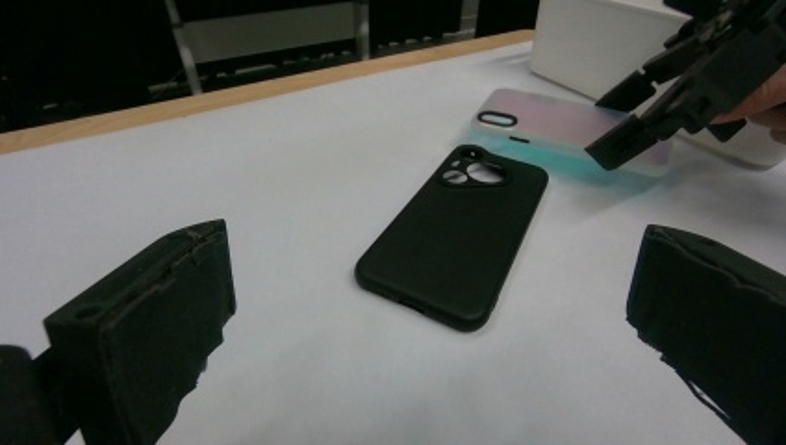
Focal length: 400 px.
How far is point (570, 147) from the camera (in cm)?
30.0
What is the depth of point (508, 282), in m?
0.230
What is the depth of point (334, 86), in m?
0.442
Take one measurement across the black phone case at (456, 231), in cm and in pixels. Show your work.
Physical size: about 7.5 cm
Endpoints: (404, 208), (514, 256)
Size in pixels = sqrt((514 - 404)^2 + (256 - 208)^2) = 120 px
